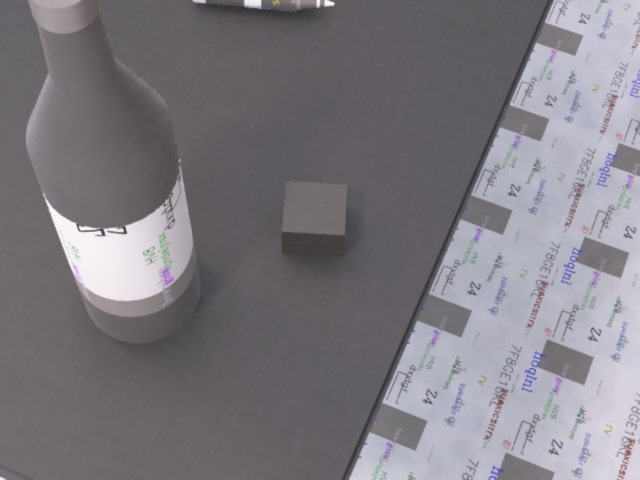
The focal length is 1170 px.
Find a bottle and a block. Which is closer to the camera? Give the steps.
Bottle: pixel (111, 179), depth: about 58.5 cm
Block: pixel (314, 218), depth: about 76.3 cm
Depths: 58.5 < 76.3
Closer: bottle
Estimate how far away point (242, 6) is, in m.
0.881
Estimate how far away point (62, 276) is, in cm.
77.4
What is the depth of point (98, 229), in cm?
62.1
